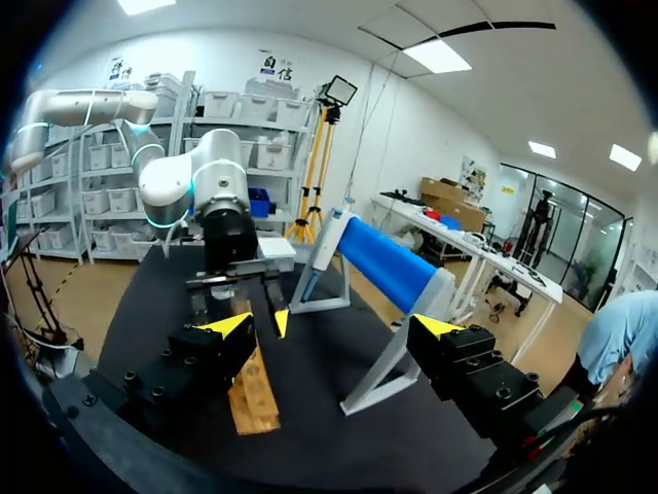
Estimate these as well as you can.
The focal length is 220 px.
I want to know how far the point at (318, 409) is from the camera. 11.1 inches
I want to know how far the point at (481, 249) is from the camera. 59.1 inches
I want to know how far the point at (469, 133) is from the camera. 132.1 inches
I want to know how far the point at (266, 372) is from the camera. 13.1 inches
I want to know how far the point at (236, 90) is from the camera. 67.6 inches
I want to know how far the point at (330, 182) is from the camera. 103.0 inches
